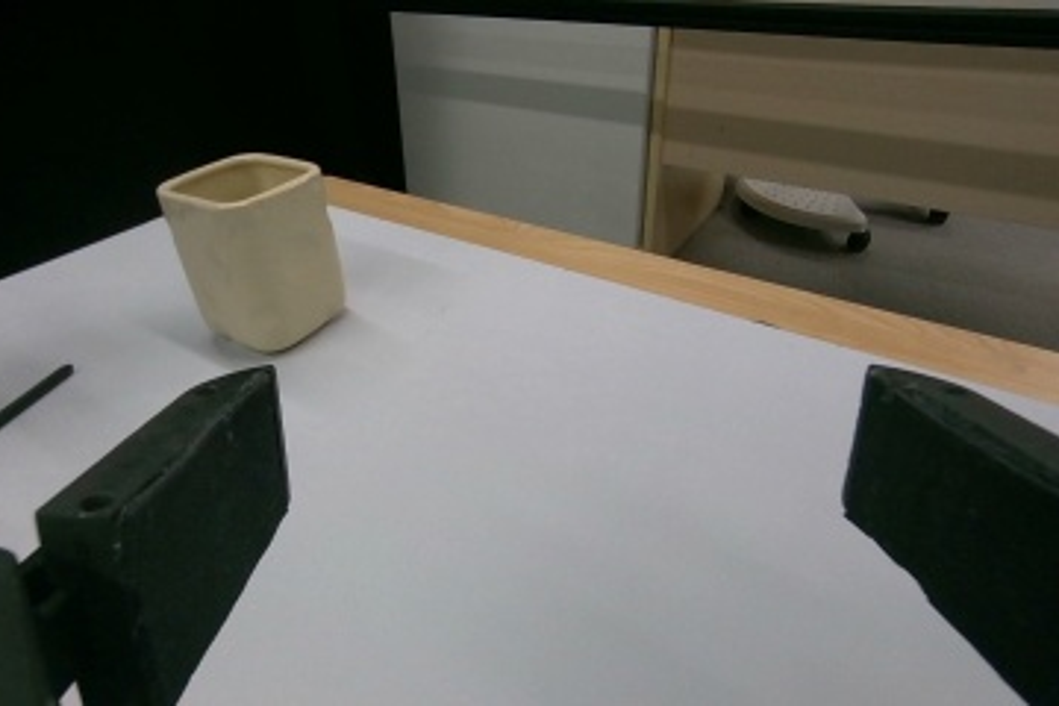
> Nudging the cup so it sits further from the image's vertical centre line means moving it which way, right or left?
Left.
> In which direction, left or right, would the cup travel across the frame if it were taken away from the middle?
Left.
